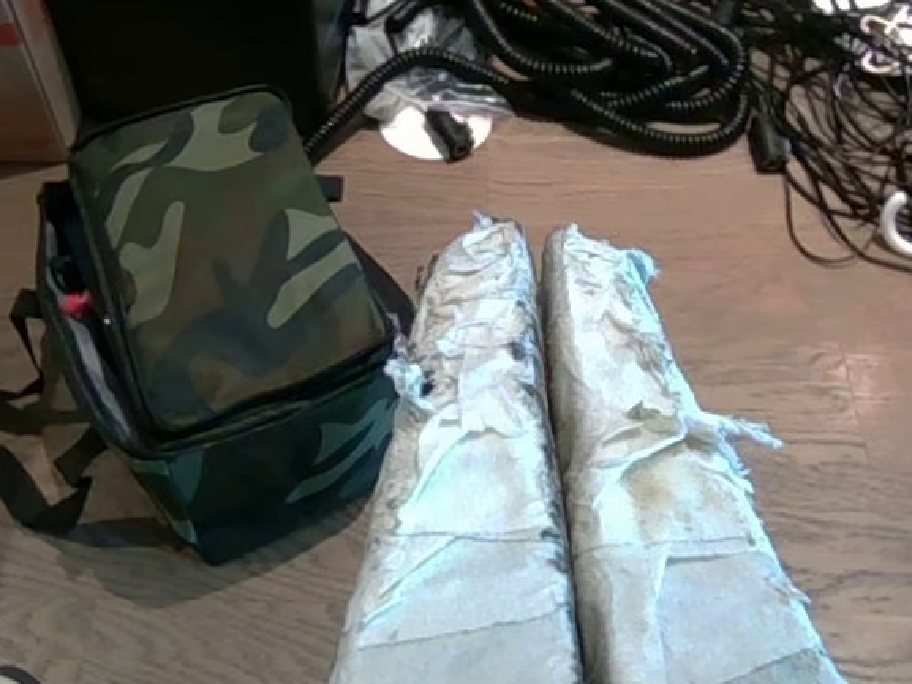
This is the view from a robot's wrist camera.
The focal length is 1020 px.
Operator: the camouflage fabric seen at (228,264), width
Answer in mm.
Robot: Approximately 168 millimetres.
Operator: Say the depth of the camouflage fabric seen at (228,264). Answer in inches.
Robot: 29.4 inches from the camera.
